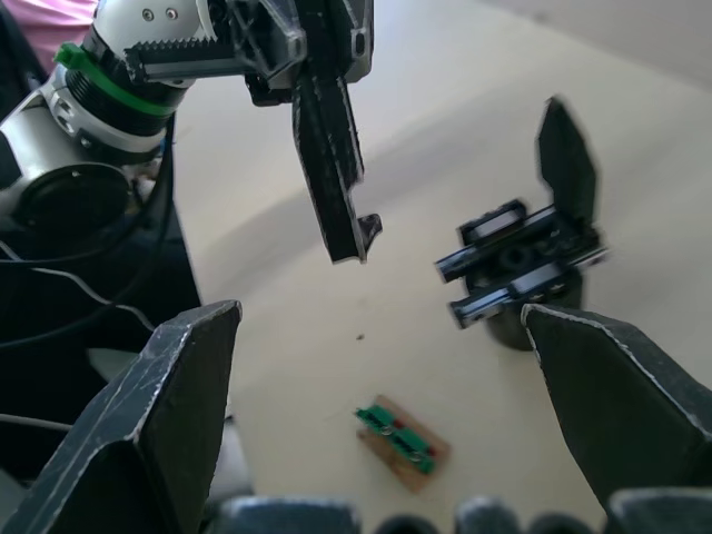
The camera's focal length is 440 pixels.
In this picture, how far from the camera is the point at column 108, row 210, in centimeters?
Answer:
~31 cm
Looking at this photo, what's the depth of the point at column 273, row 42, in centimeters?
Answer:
~13 cm
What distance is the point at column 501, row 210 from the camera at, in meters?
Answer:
~0.23 m
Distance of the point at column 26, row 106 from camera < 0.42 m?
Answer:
yes
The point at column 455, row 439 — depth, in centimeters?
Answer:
~23 cm
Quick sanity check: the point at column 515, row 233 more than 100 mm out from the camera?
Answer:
yes
